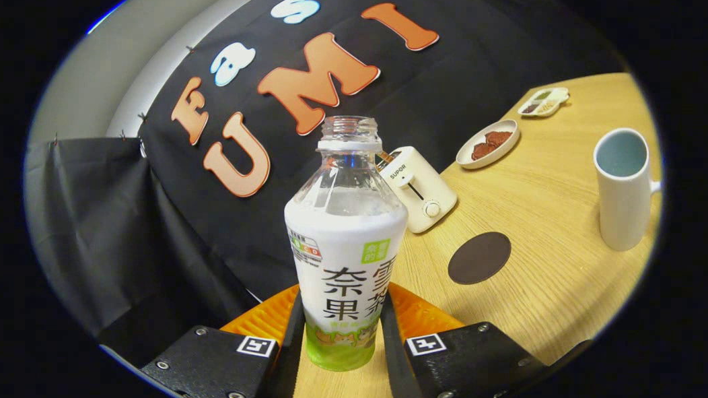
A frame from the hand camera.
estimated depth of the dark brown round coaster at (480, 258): 0.264 m
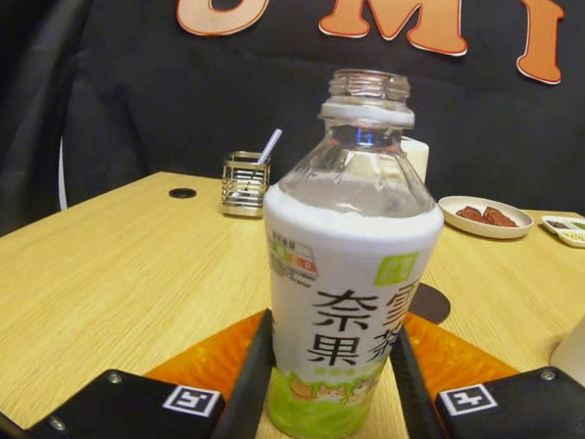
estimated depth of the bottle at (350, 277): 0.090 m
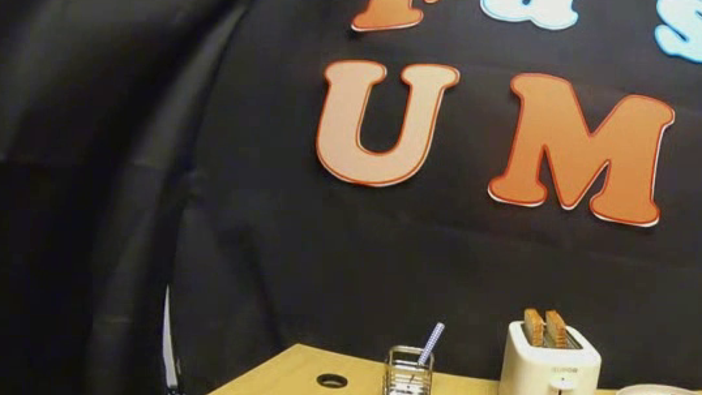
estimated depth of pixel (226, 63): 1.049 m
